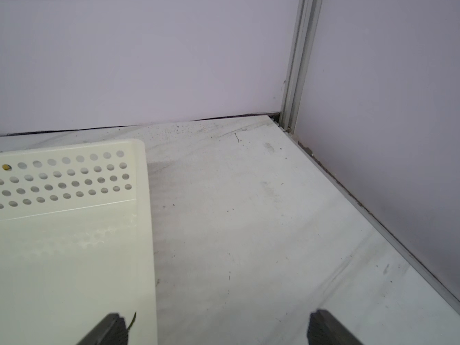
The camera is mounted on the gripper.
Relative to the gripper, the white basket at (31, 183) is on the left.
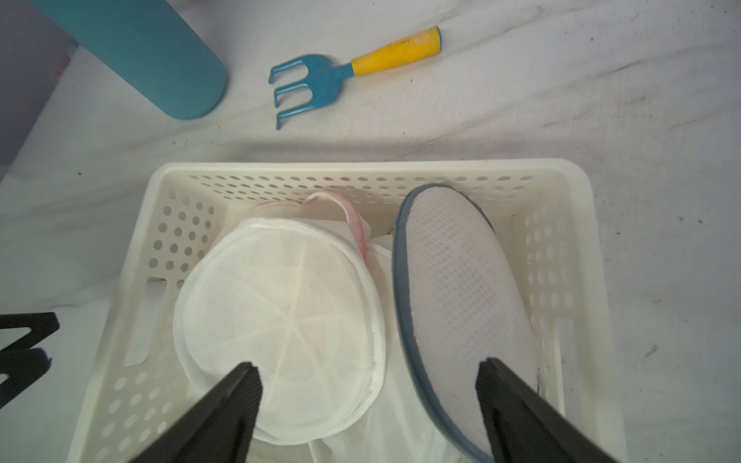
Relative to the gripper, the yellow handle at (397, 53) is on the right.
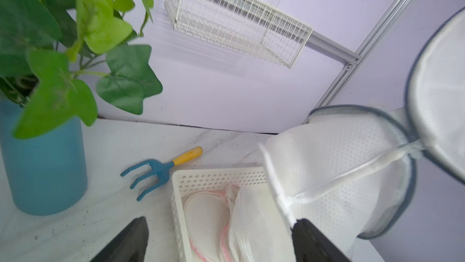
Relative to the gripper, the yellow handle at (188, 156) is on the left.
